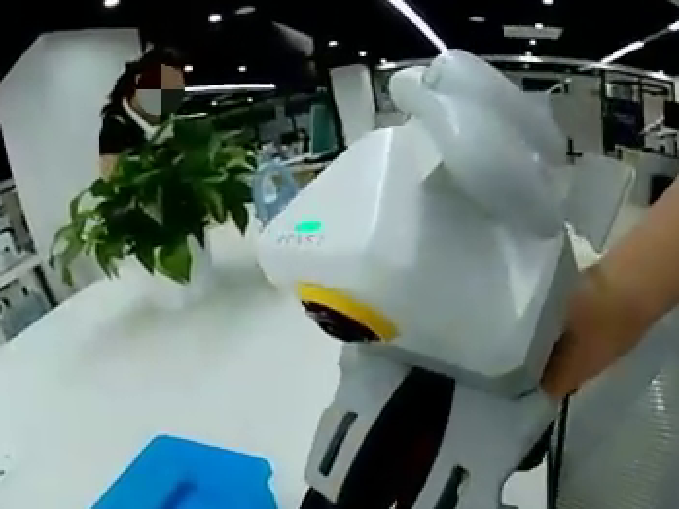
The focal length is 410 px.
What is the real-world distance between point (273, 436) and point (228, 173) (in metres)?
0.46

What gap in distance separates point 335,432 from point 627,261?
149mm

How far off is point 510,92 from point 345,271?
6.0cm

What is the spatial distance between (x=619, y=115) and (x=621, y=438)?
5903 millimetres

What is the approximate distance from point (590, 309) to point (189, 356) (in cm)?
51.0

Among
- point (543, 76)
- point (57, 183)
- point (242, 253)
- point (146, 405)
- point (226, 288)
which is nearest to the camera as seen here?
point (146, 405)

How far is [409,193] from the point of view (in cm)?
8.7

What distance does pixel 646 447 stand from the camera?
206mm

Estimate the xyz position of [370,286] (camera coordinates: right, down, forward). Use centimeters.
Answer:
(0.6, 0.7, 8.4)

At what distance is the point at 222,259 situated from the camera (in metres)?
0.96

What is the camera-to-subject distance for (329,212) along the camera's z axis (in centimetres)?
9.4

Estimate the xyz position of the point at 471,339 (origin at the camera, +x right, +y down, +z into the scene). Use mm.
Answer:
(29, 17, 85)

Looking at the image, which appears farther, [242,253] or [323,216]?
[242,253]

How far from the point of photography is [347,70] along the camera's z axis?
5611mm

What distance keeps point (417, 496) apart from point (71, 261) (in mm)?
683

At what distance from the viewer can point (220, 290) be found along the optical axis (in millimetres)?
754

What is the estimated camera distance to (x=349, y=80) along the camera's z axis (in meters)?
5.65

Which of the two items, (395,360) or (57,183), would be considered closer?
(395,360)

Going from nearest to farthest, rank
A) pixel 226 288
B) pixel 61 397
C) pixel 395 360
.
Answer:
1. pixel 395 360
2. pixel 61 397
3. pixel 226 288

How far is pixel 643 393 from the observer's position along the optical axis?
0.761 feet

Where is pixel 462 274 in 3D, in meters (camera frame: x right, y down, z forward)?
(0.026, 0.004, 0.084)

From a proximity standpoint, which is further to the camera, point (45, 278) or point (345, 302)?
point (45, 278)

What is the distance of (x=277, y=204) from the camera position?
0.75 metres
